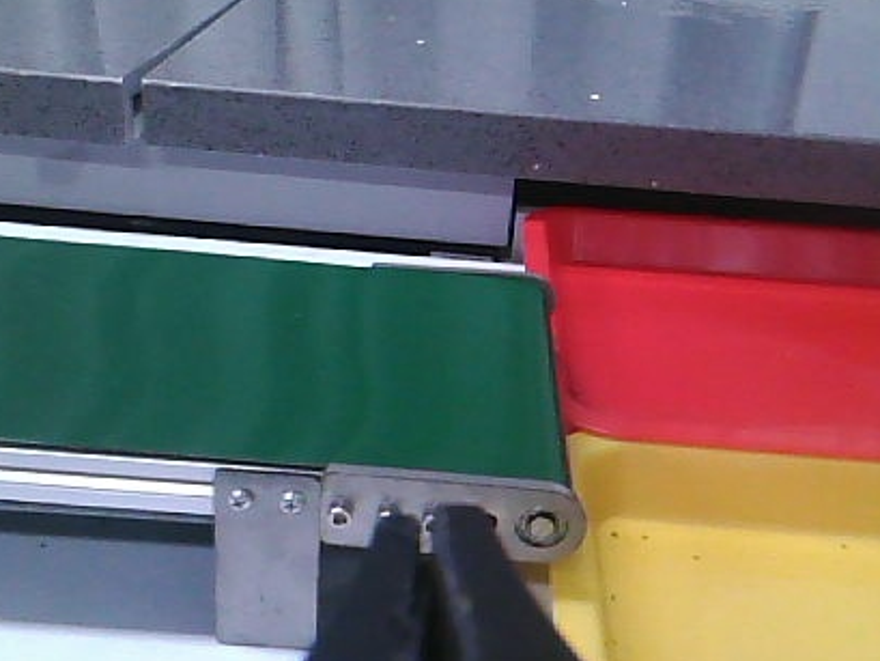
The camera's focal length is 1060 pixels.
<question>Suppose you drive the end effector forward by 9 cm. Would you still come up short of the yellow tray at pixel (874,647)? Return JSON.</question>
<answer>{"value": true}</answer>
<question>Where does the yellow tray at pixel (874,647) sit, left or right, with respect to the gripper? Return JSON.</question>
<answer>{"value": "right"}</answer>
